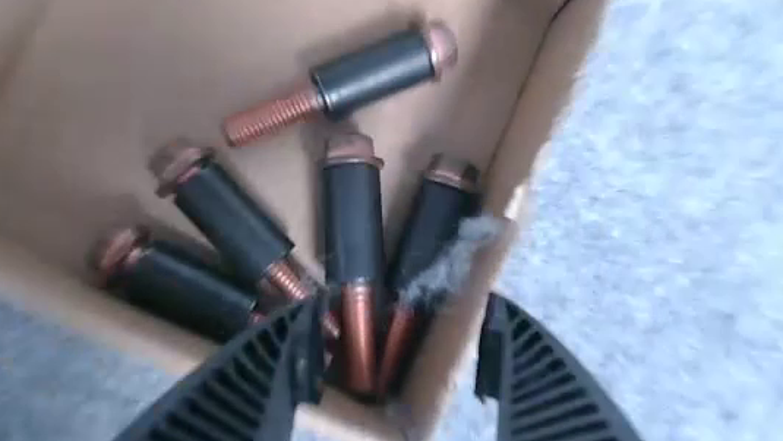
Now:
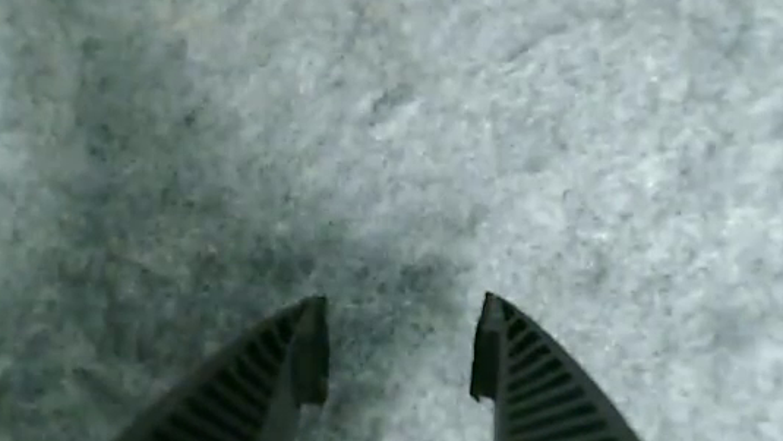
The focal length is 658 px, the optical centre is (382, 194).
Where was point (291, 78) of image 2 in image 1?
out of view
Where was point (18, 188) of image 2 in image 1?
out of view
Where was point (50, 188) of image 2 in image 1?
out of view
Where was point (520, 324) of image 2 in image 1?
on the gripper
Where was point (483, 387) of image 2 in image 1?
on the gripper
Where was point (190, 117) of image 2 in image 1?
out of view
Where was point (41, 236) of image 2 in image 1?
out of view
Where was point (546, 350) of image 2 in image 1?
on the gripper
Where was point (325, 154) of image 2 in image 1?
out of view
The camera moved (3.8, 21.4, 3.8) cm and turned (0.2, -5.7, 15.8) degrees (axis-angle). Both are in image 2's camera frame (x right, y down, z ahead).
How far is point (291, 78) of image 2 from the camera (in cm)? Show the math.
In image 1: out of view, so can't triangulate
Depth by eye ≈ 14.3 cm
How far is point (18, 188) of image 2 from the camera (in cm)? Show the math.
In image 1: out of view, so can't triangulate
Depth by eye ≈ 14.3 cm
